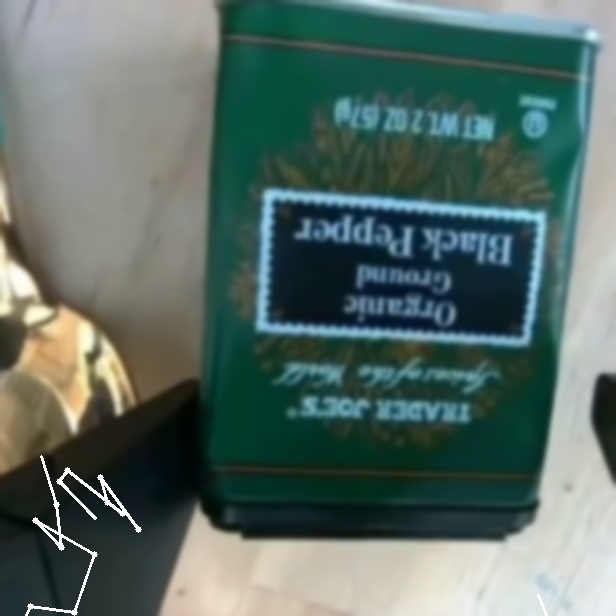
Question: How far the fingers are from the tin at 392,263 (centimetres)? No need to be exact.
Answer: It measures 4 cm.

